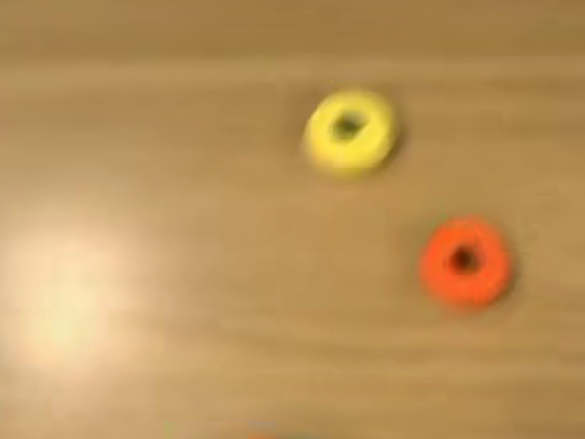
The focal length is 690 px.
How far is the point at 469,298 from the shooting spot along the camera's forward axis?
1.070 ft

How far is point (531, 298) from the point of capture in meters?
0.340

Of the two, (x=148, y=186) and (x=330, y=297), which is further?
(x=148, y=186)

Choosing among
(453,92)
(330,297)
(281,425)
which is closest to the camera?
(281,425)

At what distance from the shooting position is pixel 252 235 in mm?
371

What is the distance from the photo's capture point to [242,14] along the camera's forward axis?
1.466ft

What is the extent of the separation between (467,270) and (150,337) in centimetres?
16.3

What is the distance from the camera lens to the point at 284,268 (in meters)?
0.360

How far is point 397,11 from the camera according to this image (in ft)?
1.435

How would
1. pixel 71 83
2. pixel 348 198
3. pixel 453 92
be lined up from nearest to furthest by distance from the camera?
1. pixel 348 198
2. pixel 453 92
3. pixel 71 83

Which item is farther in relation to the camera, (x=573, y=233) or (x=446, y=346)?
(x=573, y=233)

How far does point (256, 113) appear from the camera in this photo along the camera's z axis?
16.09 inches

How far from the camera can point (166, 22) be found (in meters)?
0.450

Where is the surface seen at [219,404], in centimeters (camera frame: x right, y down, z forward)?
(-3.5, 8.9, 33.0)

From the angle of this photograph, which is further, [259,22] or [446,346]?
[259,22]

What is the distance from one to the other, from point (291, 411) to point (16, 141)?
0.232 metres

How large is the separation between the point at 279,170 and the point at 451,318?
12.7 centimetres

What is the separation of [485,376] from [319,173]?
0.463 ft

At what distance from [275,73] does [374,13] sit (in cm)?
7.7

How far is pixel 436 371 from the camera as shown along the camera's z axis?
12.89 inches

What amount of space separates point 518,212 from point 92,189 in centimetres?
23.8

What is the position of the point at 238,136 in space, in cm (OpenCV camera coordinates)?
(-3.1, -4.8, 40.2)

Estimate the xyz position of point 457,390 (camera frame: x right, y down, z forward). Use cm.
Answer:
(7.9, 8.2, 32.2)
